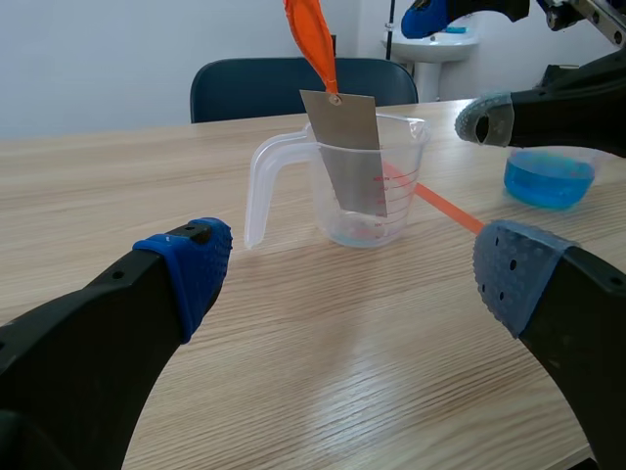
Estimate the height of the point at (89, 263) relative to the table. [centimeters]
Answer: Roughly 0.0 centimeters
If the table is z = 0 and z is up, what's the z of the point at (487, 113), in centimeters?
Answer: Roughly 12.6 centimeters
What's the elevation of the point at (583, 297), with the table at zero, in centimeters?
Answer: Roughly 11.8 centimeters
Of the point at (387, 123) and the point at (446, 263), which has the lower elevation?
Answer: The point at (446, 263)
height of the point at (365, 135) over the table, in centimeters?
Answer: Roughly 9.9 centimeters
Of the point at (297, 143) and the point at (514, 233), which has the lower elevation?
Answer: The point at (297, 143)
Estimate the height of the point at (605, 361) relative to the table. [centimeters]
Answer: Roughly 11.0 centimeters
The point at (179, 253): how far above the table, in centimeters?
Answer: Roughly 11.5 centimeters
